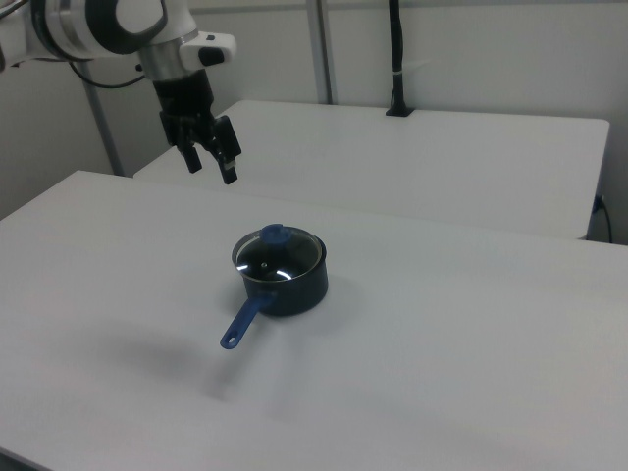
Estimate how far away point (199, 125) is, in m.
0.85
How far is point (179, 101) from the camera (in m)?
0.82
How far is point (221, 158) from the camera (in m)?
0.85
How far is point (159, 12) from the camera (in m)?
0.72
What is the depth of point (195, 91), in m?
0.82
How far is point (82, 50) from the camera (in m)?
0.71
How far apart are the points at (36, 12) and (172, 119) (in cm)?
24.6
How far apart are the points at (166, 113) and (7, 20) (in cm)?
22.3
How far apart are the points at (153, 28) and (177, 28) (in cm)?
5.4
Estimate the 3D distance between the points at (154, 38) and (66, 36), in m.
0.11
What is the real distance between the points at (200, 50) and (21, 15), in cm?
21.4
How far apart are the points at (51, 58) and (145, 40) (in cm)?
12.9
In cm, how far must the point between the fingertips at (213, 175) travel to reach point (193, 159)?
4.7
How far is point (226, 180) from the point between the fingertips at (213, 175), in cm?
5.1
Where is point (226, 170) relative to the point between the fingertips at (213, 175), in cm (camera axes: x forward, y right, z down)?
-4.9, 2.7, -0.2
